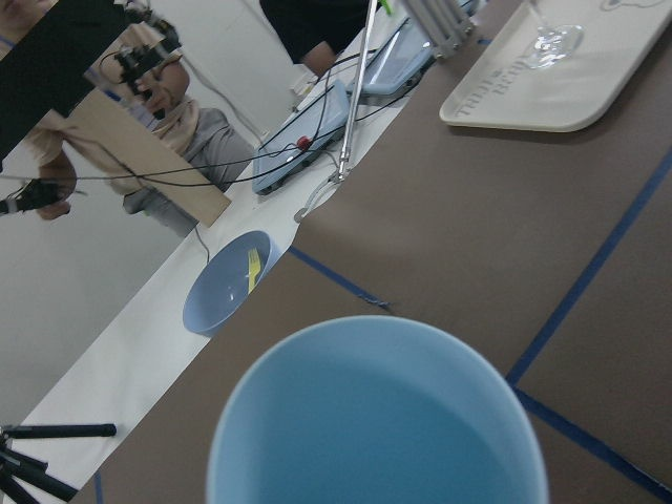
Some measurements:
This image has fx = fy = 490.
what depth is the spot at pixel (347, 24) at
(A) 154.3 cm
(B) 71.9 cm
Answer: (A) 154.3 cm
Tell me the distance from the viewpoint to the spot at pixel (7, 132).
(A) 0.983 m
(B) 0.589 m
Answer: (A) 0.983 m
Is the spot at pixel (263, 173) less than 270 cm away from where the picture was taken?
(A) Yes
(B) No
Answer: (A) Yes
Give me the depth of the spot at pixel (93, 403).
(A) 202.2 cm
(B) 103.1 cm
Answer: (B) 103.1 cm
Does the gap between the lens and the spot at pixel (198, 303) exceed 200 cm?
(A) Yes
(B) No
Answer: (B) No
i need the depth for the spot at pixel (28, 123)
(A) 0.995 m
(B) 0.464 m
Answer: (A) 0.995 m
